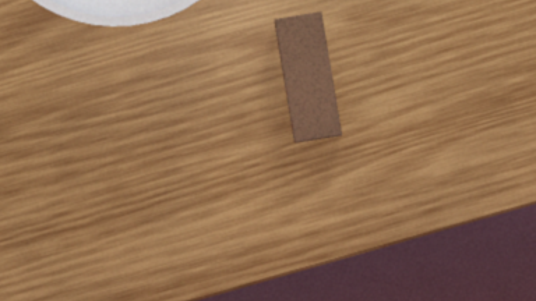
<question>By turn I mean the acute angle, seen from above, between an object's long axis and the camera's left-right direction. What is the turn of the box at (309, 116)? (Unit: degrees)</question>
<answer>81 degrees.</answer>
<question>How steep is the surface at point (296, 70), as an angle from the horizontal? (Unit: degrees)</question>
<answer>0 degrees.</answer>
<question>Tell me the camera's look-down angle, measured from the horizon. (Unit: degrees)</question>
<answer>89 degrees.</answer>
